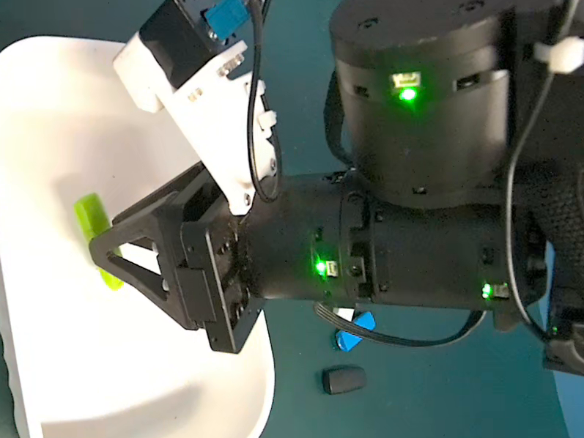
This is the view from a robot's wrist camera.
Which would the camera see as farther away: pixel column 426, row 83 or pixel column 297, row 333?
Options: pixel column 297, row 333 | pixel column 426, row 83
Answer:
pixel column 297, row 333
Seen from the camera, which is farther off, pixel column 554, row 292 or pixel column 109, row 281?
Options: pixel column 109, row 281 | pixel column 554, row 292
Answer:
pixel column 109, row 281
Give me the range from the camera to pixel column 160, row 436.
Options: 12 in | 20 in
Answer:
12 in
